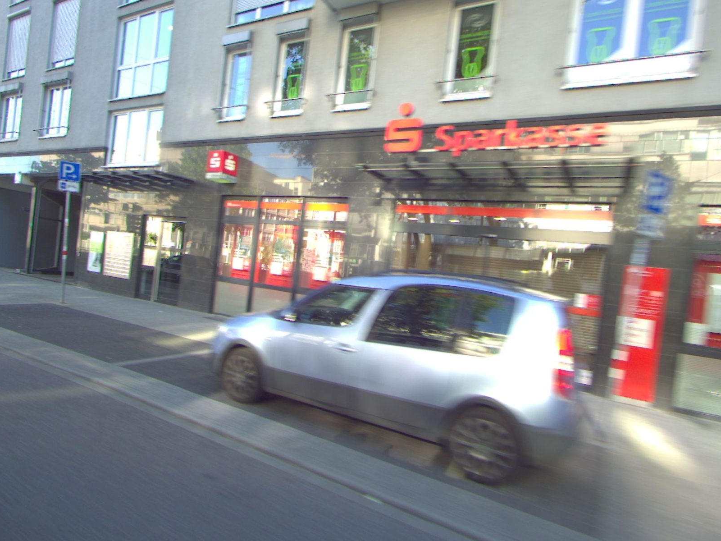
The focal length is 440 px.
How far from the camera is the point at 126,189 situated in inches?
518

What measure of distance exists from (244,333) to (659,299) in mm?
5952

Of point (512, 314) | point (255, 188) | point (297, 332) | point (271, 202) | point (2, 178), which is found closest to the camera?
point (512, 314)

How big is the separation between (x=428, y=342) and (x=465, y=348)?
324mm

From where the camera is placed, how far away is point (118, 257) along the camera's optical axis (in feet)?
42.9

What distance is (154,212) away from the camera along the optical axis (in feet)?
40.7

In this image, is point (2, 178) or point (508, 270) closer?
point (508, 270)

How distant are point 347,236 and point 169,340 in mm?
3977

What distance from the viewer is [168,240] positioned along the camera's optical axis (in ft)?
48.6

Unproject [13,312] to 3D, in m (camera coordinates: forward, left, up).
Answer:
(8.70, 6.93, -0.81)

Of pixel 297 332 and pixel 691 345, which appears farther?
pixel 691 345

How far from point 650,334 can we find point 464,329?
14.6ft

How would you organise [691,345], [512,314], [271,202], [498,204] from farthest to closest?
[271,202] → [498,204] → [691,345] → [512,314]

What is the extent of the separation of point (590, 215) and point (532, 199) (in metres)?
0.92

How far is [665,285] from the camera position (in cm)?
660

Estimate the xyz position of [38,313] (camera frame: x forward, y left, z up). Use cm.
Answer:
(876, 647, -84)

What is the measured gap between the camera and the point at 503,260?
14.1 meters

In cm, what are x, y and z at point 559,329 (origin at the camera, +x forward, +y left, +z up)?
(357, -159, -45)

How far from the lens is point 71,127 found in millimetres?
14692

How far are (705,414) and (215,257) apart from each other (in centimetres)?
1016

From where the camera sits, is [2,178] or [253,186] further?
[2,178]

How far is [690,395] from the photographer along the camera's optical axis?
6571 mm

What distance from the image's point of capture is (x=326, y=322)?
4666 millimetres
